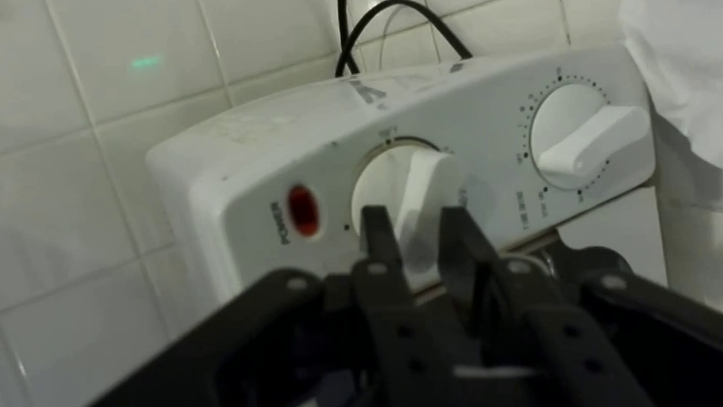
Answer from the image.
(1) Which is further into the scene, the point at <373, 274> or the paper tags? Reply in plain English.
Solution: I don't see any paper tags in this image.
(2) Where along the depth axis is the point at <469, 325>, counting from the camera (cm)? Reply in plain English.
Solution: 14.6 cm or so.
